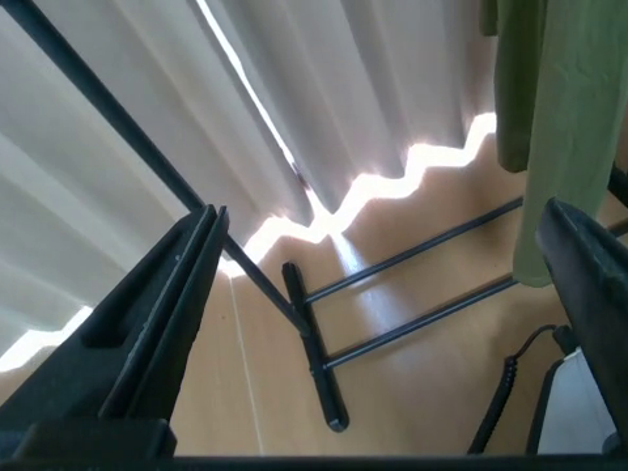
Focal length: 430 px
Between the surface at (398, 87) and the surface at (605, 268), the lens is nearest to the surface at (605, 268).
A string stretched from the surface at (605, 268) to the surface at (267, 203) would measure 85.3 cm.
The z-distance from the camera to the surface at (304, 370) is 87.7 cm.
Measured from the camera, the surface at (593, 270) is 12.2 cm away.
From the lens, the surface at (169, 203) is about 88.6 cm away.
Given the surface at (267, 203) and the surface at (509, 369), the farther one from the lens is the surface at (267, 203).
